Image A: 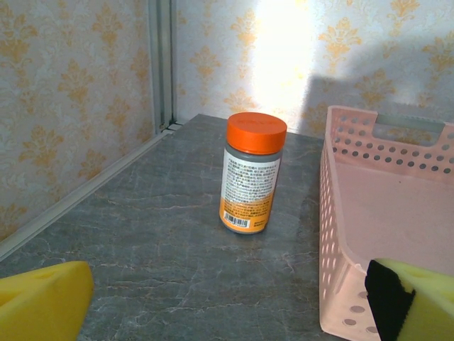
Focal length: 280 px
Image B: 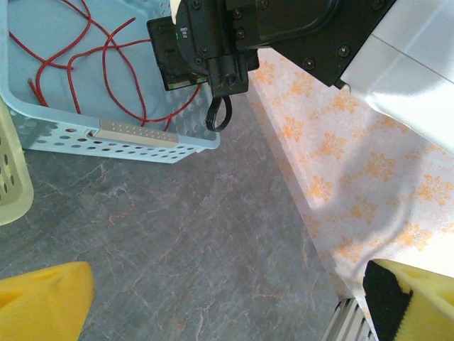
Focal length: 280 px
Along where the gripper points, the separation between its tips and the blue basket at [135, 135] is 16.9 centimeters.
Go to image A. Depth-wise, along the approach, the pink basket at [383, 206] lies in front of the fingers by 20.7 centimeters.
